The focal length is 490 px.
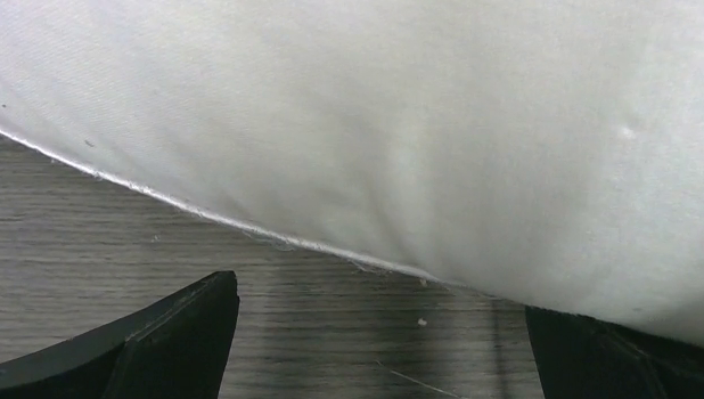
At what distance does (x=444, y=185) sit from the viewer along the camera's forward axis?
77mm

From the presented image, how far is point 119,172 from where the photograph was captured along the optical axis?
0.114 m

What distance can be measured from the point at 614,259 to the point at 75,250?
0.191 meters

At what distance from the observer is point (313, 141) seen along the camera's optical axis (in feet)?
0.263

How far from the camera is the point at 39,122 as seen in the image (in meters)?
0.108

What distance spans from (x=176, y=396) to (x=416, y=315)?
0.087 m

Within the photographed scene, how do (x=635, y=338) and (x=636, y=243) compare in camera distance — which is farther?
(x=635, y=338)

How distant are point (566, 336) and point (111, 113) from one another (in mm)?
108

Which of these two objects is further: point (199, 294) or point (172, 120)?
point (199, 294)

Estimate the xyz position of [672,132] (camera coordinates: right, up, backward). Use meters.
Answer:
(0.039, 0.008, -0.056)

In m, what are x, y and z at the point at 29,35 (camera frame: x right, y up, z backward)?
(-0.053, 0.027, -0.086)

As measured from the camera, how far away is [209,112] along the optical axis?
0.083 m

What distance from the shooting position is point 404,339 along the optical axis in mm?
167

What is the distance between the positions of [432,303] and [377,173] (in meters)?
0.102

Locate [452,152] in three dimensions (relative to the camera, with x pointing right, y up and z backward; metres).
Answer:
(0.015, 0.007, -0.071)

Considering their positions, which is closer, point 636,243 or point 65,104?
point 636,243

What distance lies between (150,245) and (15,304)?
54 mm

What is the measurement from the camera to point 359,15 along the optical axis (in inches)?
2.44

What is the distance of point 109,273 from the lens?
19.0 centimetres

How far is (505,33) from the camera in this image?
5.7cm

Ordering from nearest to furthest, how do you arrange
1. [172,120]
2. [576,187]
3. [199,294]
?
1. [576,187]
2. [172,120]
3. [199,294]

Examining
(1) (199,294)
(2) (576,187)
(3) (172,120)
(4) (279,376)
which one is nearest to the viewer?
(2) (576,187)
